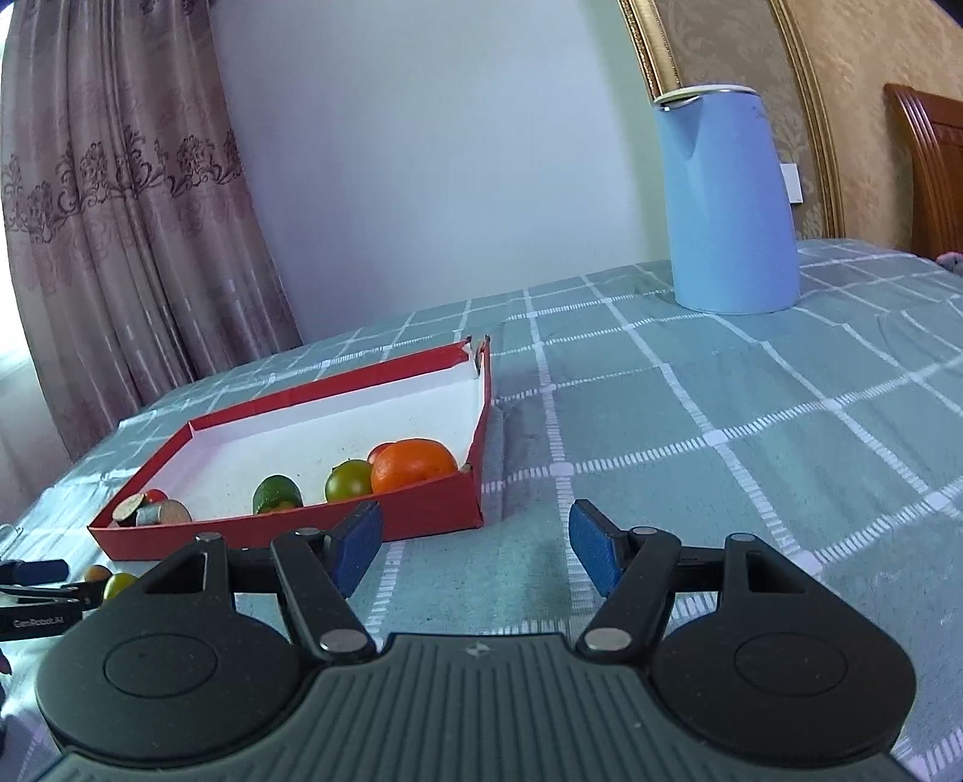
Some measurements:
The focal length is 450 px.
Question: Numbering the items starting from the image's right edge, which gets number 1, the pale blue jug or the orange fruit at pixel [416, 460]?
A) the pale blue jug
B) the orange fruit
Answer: A)

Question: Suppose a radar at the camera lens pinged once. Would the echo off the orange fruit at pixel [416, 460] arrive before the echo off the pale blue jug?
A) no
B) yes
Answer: B)

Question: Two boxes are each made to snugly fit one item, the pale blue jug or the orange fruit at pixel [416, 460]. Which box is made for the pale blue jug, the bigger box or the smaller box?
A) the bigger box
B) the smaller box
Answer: A)

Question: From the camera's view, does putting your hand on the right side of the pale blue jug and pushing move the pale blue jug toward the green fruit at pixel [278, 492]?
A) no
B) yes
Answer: B)

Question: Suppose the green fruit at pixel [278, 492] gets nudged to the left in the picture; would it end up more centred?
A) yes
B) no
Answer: B)

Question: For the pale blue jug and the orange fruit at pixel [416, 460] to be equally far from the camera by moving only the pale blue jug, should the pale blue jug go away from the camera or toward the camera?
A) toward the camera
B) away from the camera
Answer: A)

